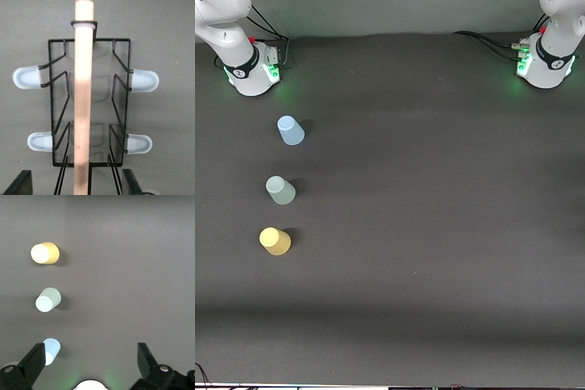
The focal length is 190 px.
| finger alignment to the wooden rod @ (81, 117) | 0.004 m right, 0.060 m up. |
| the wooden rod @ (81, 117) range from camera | 0.154 m. |
